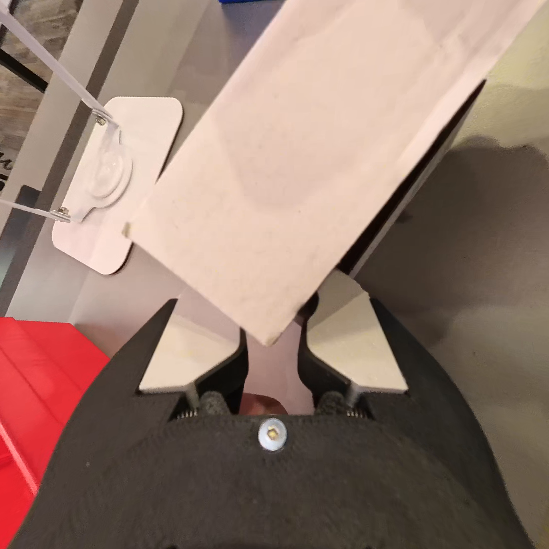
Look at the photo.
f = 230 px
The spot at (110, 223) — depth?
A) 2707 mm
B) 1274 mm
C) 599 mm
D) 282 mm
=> D)
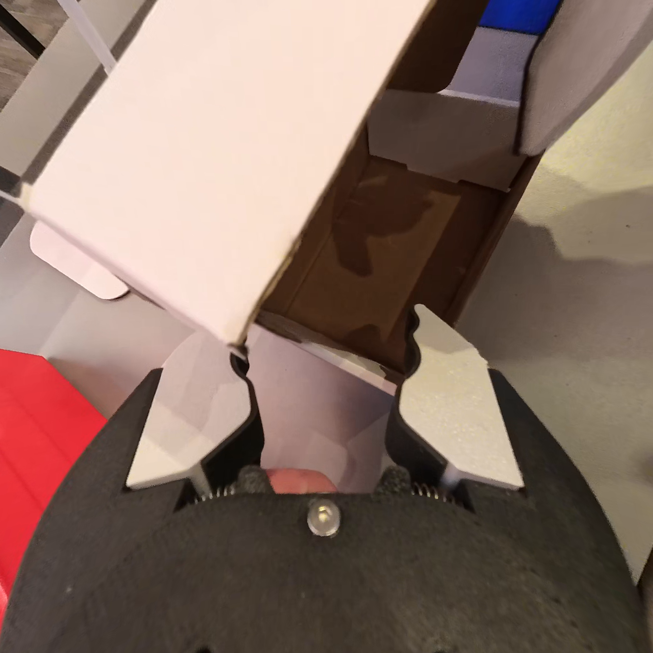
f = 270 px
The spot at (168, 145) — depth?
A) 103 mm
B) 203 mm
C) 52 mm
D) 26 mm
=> C)
